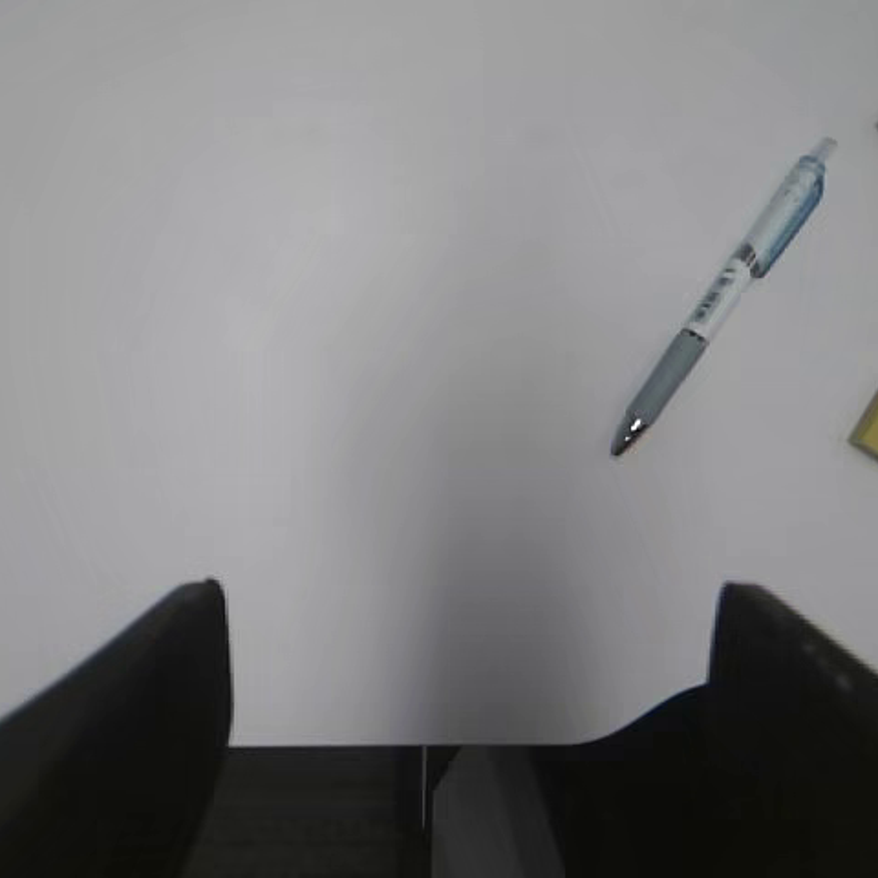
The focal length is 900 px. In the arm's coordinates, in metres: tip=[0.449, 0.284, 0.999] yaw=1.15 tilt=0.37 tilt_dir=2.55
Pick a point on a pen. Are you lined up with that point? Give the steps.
Pen: at (800, 192)
Where the gripper would land: (417, 487)
Offset right in the picture ≈ 0.145 m
Offset up in the picture ≈ 0.115 m
Picture right, in the arm's axes = (cos(yaw), sin(yaw)) = (cos(1.15), sin(1.15)) = (0.408, 0.913)
Picture up, in the arm's axes = (-sin(yaw), cos(yaw)) = (-0.913, 0.408)
Move = offset right × picture right + offset up × picture up = 0.145 × (0.408, 0.913) + 0.115 × (-0.913, 0.408) = (-0.046, 0.179) m
Target = tip + move = (0.449, 0.284) + (-0.046, 0.179) = (0.403, 0.463) m
Distance to move = √((-0.046)² + 0.179²) = 0.185 m
Lined up (within 0.02 m)? 0.185 ≥ 0.02, so no
